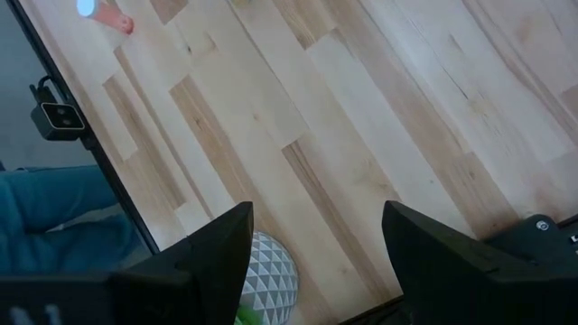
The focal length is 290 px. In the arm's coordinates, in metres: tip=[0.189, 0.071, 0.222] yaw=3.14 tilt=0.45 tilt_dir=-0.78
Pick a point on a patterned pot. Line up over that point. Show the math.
Patterned pot: pixel (272, 280)
Spot straight below the gripper: (370, 172)
Error right in the picture ≈ -0.087 m
Error up in the picture ≈ -0.104 m
Picture right, in the arm's axes = (cos(yaw), sin(yaw)) = (cos(3.14), sin(3.14)) = (-1.000, 0.002)
Picture up, in the arm's axes = (-sin(yaw), cos(yaw)) = (-0.002, -1.000)
Move = error right × picture right + error up × picture up = -0.087 × (-1.000, 0.002) + (-0.104) × (-0.002, -1.000) = (0.087, 0.104) m
New position = tip + move = (0.189, 0.071) + (0.087, 0.104) = (0.276, 0.175) m
Distance to move = √(0.087² + 0.104²) = 0.136 m
Lined up to begin with (within 0.02 m)? 0.136 ≥ 0.02, so no
